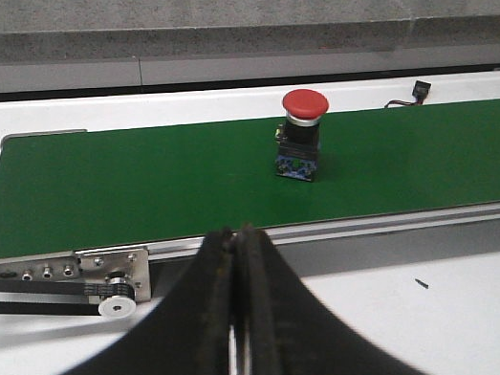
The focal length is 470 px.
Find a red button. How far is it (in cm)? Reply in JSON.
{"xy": [305, 103], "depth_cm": 39.5}
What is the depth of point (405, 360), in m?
0.375
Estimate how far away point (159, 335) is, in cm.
6.7
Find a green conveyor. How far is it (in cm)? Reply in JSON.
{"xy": [69, 191], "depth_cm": 40.3}
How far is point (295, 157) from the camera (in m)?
0.412
